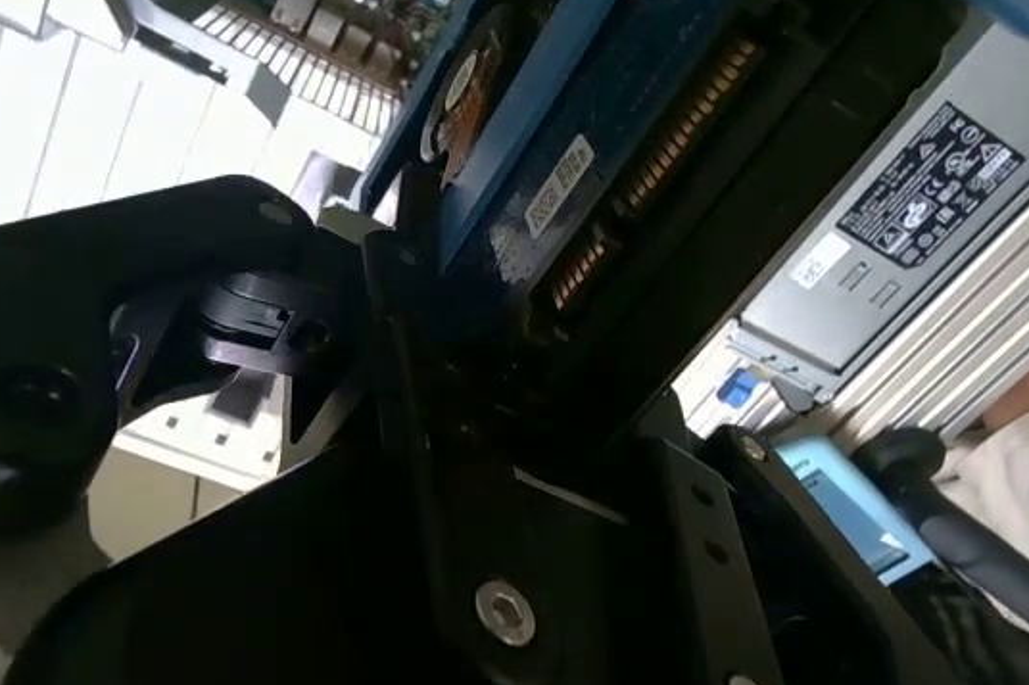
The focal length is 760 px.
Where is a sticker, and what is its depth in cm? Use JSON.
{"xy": [573, 164], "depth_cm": 11.1}
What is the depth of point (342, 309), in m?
0.11
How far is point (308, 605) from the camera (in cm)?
6.8
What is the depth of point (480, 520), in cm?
7.4
